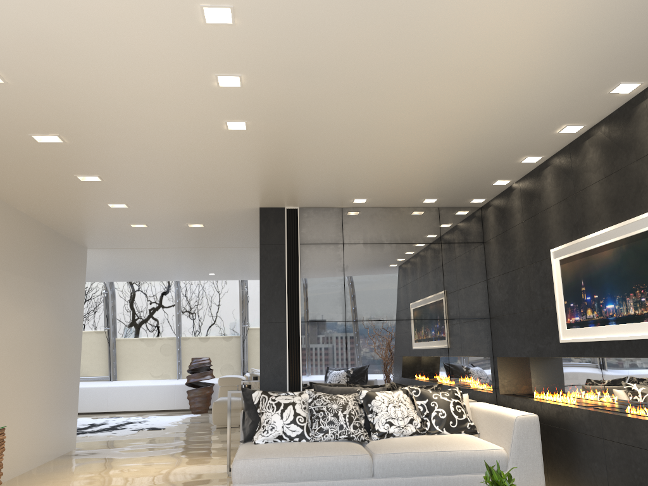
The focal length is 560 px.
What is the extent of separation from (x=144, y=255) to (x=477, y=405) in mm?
5914

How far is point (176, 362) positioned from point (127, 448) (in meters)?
5.55

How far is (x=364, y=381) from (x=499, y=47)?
157 inches

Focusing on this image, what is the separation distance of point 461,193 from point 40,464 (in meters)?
5.92

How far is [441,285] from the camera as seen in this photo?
21.0 ft

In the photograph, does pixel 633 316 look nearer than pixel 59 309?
Yes

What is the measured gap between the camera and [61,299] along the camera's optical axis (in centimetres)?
751

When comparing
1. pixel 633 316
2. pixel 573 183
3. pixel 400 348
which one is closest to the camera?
pixel 633 316

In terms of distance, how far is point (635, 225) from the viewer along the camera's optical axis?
3.78m

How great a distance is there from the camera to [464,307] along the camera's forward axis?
6.39 metres

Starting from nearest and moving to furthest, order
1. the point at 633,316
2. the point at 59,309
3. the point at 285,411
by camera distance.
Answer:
the point at 633,316
the point at 285,411
the point at 59,309

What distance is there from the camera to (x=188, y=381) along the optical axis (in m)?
12.6

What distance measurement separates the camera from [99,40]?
9.80ft

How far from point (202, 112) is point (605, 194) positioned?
117 inches

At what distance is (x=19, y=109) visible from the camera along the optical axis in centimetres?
377

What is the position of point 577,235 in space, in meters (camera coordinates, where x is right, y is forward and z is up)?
(2.05, 4.54, 0.06)

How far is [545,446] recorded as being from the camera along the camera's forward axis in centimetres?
509

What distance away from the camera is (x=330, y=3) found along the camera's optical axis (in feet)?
8.92

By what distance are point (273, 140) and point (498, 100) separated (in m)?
1.71

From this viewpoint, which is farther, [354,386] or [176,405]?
[176,405]

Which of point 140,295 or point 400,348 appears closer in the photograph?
point 400,348

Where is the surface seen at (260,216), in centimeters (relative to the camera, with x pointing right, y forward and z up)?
(-72, 639, 30)

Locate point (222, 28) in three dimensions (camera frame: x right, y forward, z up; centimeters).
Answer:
(-52, 290, 111)
